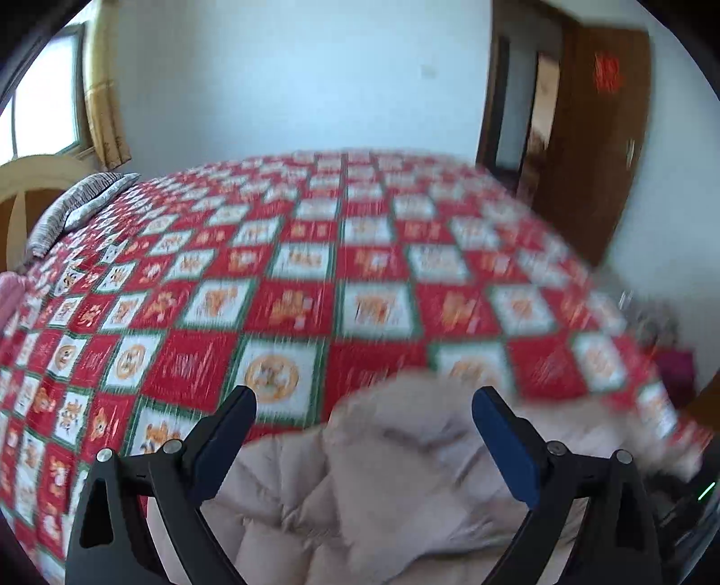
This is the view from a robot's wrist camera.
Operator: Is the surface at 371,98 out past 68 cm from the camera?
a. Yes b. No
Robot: a. Yes
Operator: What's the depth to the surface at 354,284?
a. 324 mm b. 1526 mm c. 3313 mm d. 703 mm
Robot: a. 324 mm
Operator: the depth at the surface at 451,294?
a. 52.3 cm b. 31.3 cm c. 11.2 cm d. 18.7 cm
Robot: b. 31.3 cm
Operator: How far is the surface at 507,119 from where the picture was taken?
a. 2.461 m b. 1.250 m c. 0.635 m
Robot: a. 2.461 m
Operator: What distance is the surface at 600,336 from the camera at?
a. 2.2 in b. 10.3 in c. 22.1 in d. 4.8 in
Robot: b. 10.3 in
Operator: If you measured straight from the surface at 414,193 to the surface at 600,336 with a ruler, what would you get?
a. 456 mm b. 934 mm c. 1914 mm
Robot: a. 456 mm
